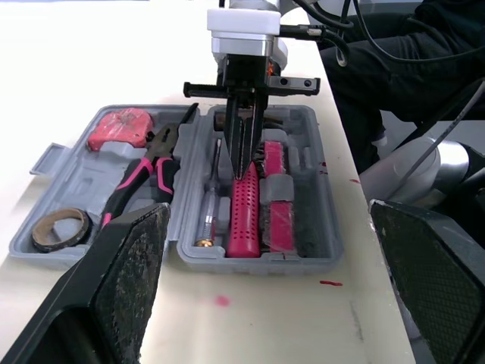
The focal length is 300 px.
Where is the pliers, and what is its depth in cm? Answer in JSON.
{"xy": [157, 161], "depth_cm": 27.7}
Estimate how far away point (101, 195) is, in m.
0.254
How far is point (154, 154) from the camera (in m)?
0.284
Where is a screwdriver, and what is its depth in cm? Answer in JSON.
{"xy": [206, 230], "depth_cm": 22.5}
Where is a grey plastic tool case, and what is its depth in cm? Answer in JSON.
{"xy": [86, 176], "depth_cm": 27.7}
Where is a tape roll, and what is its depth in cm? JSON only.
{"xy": [42, 242], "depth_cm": 22.3}
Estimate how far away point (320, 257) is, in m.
0.212
